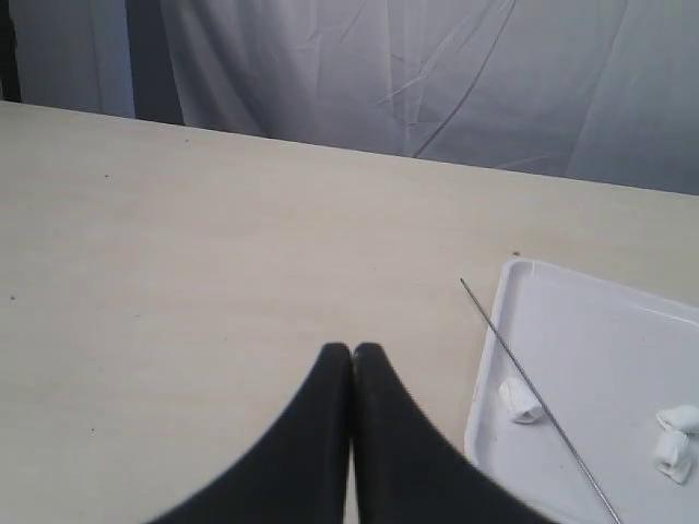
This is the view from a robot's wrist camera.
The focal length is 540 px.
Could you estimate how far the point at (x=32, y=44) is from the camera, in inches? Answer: The camera is 33.6 inches from the point at (x=32, y=44).
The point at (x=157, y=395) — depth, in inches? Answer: The camera is 12.9 inches from the point at (x=157, y=395).
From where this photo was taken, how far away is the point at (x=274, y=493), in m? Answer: 0.063 meters from the camera.
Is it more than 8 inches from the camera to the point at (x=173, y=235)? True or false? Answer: true
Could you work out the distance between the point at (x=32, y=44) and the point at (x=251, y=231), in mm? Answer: Estimated: 621 millimeters.
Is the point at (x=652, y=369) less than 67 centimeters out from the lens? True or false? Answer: true
